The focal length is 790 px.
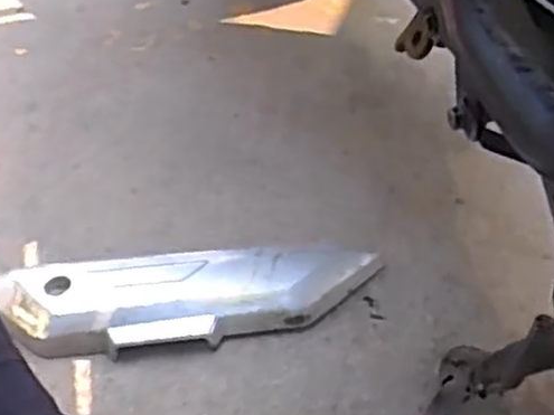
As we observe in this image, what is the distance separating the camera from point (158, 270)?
0.662m

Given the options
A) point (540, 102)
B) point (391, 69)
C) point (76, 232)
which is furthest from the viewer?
point (391, 69)

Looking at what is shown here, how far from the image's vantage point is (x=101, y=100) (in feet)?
2.954

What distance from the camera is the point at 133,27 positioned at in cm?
101.0

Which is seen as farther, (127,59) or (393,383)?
(127,59)

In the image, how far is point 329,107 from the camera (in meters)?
0.880

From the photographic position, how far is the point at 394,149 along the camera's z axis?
816 mm

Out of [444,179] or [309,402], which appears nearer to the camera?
[309,402]

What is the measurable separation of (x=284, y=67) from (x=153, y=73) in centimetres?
15.6

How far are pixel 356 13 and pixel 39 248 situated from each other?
523 mm

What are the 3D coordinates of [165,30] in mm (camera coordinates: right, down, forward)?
(-142, -225, 1004)

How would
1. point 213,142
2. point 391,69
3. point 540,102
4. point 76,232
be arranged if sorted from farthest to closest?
point 391,69 → point 213,142 → point 76,232 → point 540,102

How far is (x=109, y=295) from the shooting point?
0.642 meters

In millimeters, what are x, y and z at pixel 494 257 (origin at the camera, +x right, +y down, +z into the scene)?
(197, 46, 713)

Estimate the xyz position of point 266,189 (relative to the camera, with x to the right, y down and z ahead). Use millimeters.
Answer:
(-10, -18, 780)

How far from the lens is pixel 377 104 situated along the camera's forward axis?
0.877 m

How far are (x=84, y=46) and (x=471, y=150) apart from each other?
493 mm

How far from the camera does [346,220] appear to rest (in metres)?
0.742

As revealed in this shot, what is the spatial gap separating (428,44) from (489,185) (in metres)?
0.250

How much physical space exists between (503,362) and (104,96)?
0.573 meters

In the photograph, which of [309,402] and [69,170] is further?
[69,170]

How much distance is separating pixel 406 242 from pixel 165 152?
0.872 ft

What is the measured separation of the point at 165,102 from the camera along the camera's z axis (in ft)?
2.908
